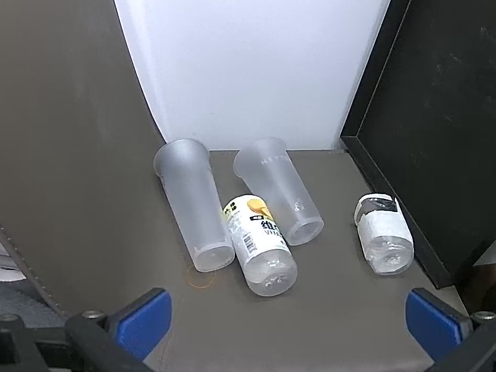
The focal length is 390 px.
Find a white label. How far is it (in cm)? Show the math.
Position in the image: (382, 229)
Edges: (357, 227), (407, 226)
Size in the image = √((407 - 357)² + (227 - 226)²) = 50 px
Real size ≈ 6.7 cm
Distance = focal length × real size / size in the image = 390 × 6.7 / 50 = 52.3 cm
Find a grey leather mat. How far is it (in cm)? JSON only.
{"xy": [320, 322], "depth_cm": 44.1}
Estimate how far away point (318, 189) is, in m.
0.623
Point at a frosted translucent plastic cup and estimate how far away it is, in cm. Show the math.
Position in the image: (192, 207)
Edges: (173, 214), (219, 195)
Size in the image = √((219 - 173)² + (214 - 195)²) = 50 px
Real size ≈ 6.7 cm
Distance = focal length × real size / size in the image = 390 × 6.7 / 50 = 52.3 cm
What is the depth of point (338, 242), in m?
0.545
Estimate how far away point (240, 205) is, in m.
0.499
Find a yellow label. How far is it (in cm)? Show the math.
Position in the image: (260, 243)
Edges: (230, 234), (272, 220)
Size in the image = √((272 - 230)² + (234 - 220)²) = 44 px
Real size ≈ 5.5 cm
Distance = focal length × real size / size in the image = 390 × 5.5 / 44 = 48.8 cm
